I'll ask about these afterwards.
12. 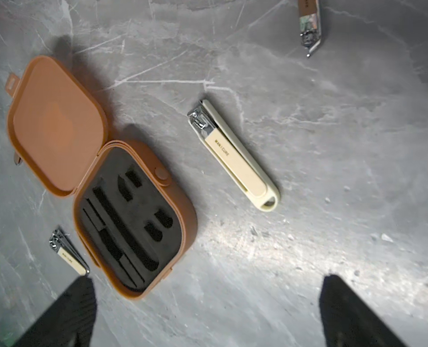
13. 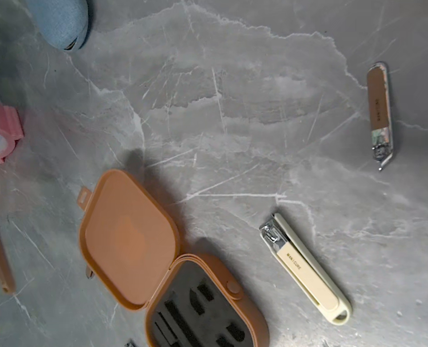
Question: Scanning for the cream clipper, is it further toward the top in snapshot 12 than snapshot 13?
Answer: yes

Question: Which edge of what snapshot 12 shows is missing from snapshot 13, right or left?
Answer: right

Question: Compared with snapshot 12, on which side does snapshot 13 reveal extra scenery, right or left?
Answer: left

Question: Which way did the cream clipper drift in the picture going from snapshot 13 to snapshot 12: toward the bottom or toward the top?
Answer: toward the top

